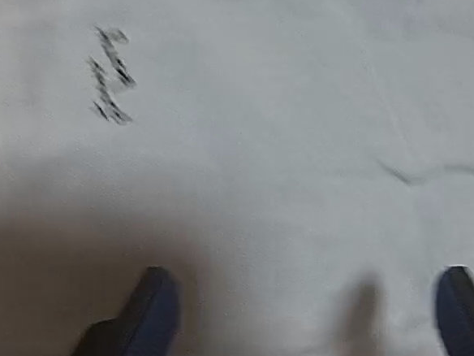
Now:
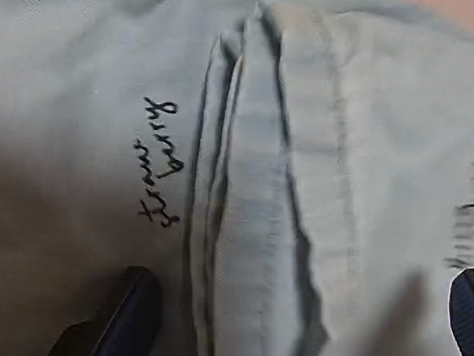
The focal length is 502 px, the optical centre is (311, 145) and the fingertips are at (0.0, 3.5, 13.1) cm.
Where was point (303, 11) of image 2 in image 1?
out of view
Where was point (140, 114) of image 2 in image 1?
[94, 39]
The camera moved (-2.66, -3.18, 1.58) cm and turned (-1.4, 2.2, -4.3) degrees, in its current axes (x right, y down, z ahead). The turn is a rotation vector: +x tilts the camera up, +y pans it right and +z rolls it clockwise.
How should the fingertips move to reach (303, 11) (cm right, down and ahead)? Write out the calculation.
Match in image 1: out of view, so can't triangulate
Depth ≈ 13.7 cm
Right of the camera = (x − centre x) × depth ÷ focal length = (303 − 311) × 13.7 ÷ 502 = -0.2 cm
Down from the camera = (y − centre y) × depth ÷ focal length = (11 − 145) × 13.7 ÷ 502 = -3.7 cm
Offset = (right, down, depth) − fingertips = (-0.2, -3.7, 13.7) − (0.0, 3.5, 13.1) = (-0.2, -7.2, 0.6) cm
If I closed now, would that point be between the fingertips? no
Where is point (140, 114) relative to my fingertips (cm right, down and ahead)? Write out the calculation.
Match in image 1: (94, 39)
Lens distortion: too large to triangulate
Depth ≈ 11.7 cm
Right of the camera = (x − centre x) × depth ÷ focal length = (140 − 311) × 11.7 ÷ 502 = -4.0 cm
Down from the camera = (y − centre y) × depth ÷ focal length = (114 − 145) × 11.7 ÷ 502 = -0.7 cm
Offset = (right, down, depth) − fingertips = (-4.0, -0.7, 11.7) − (0.0, 3.5, 13.1) = (-4.0, -4.2, -1.4) cm
If I closed now, would that point be between the fingertips? no
